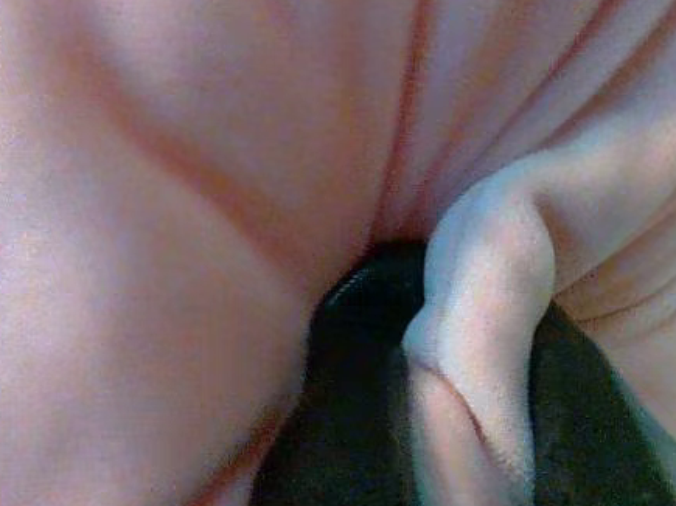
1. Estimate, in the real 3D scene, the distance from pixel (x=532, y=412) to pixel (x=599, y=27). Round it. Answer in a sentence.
The Euclidean distance from pixel (x=532, y=412) to pixel (x=599, y=27) measures 5 cm.
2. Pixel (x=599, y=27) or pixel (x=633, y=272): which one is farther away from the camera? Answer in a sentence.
As for pixel (x=599, y=27) and pixel (x=633, y=272), the farther away is pixel (x=633, y=272).
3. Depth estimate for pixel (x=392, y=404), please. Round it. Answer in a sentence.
From the look of it, pixel (x=392, y=404) is 6 cm from the camera.
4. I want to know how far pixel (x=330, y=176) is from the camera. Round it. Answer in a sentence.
Pixel (x=330, y=176) is at a depth of 7 cm.
